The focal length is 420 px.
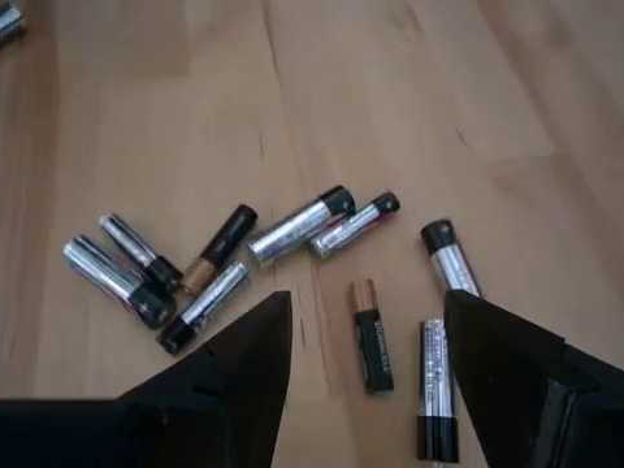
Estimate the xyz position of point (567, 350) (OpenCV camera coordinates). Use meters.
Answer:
(0.043, 0.020, 0.070)

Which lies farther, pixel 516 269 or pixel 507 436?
pixel 516 269

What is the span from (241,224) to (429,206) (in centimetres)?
8.6

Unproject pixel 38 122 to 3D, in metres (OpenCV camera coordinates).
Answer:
(-0.136, -0.055, 0.212)

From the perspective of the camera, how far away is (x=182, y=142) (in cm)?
20.8

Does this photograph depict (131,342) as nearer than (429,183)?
Yes

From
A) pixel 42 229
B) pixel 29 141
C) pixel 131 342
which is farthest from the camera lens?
pixel 29 141

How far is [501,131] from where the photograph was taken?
0.706ft

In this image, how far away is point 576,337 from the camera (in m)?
0.167

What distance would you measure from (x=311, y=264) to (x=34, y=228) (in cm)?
12.2

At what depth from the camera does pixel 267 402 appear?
0.262 feet

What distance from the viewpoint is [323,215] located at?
17.8 cm

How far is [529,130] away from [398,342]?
0.135m

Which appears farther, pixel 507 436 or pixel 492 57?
pixel 492 57

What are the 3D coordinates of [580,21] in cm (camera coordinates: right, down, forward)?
(16.8, -13.3, 25.7)

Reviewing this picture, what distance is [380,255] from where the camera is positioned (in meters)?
0.182

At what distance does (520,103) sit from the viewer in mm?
224

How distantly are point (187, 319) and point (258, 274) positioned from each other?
0.033 m

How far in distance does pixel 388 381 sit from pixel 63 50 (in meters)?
0.242

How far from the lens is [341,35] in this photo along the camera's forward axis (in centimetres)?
24.6

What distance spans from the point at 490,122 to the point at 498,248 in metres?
0.074

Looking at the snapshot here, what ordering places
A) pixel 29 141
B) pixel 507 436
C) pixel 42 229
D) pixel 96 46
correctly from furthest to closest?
pixel 96 46, pixel 29 141, pixel 42 229, pixel 507 436

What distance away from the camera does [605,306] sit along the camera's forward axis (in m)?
0.173
